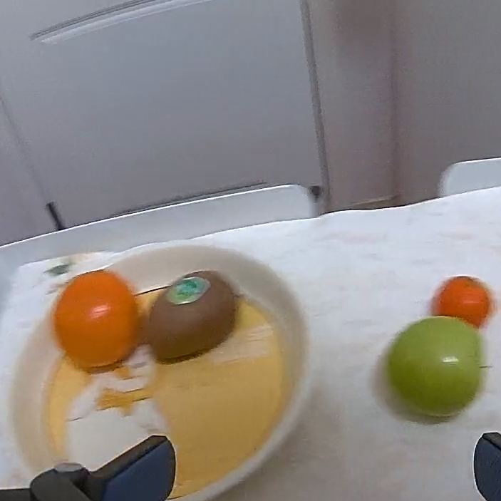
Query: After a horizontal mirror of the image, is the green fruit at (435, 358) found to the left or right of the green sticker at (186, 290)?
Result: left
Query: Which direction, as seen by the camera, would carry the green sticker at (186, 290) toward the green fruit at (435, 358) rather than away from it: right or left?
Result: right
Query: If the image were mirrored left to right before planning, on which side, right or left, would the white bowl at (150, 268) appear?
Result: right
